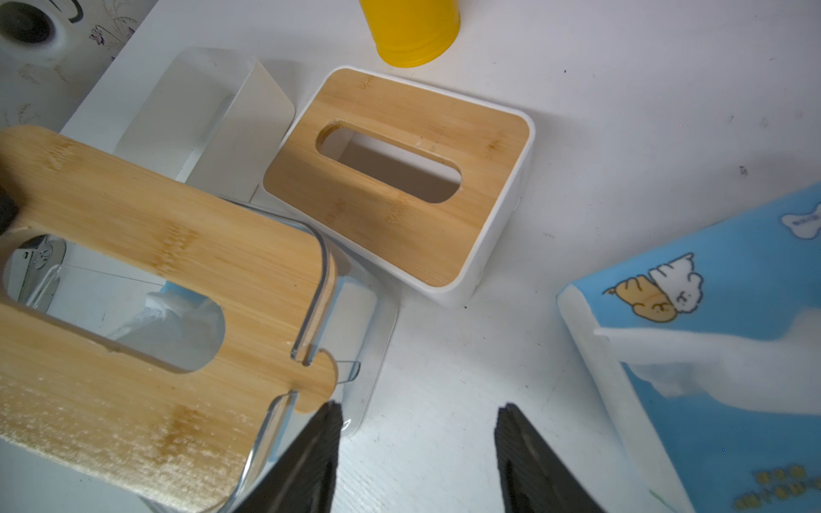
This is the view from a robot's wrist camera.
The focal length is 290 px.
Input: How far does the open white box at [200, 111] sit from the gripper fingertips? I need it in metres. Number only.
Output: 0.42
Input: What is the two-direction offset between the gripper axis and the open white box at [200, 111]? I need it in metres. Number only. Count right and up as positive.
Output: [-0.26, 0.08]
